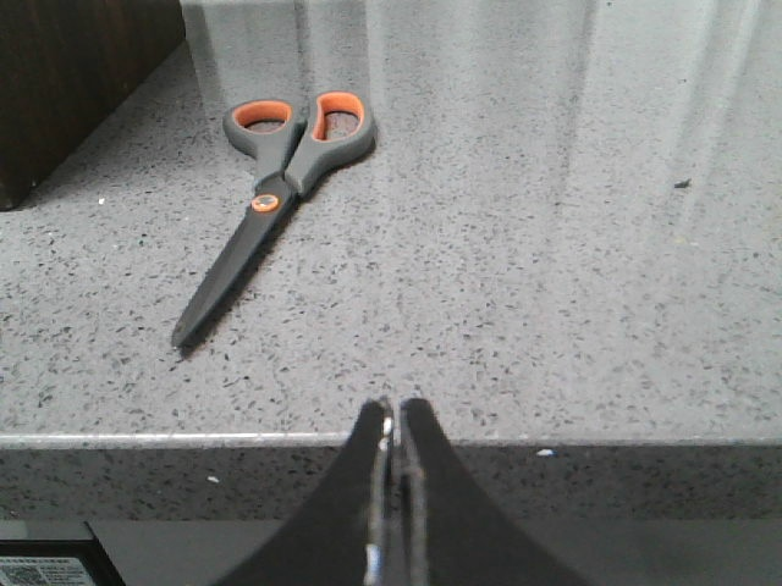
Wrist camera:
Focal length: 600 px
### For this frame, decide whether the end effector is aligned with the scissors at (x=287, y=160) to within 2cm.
no

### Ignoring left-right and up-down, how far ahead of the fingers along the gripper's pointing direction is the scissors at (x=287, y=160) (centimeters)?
18.4

